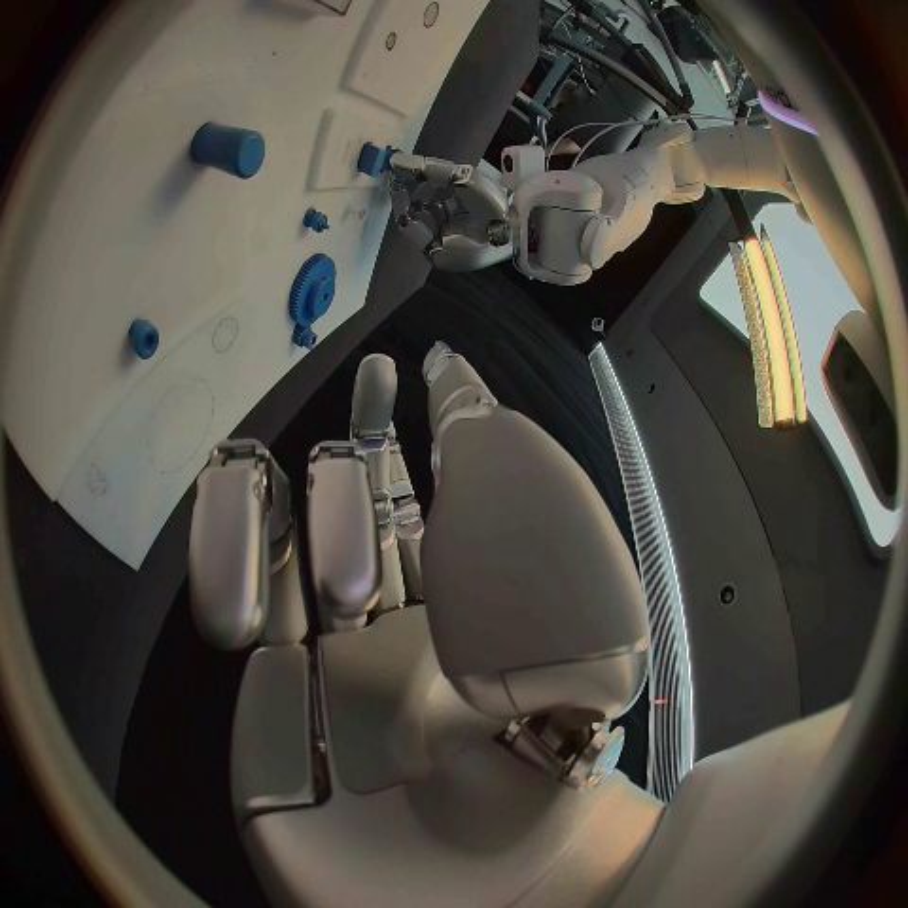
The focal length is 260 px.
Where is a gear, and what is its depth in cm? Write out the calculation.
Pixel: (313, 288)
Endpoints: (296, 343), (324, 257)
Apparent span = √((324 − 296)² + (343 − 257)²) = 90 px
Real span ≈ 7.7 cm
Distance from the camera = focal length × real span / apparent span = 260 × 7.7 / 90 = 22.2 cm
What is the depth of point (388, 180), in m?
0.225
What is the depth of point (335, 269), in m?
0.248
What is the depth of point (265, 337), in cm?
19.0
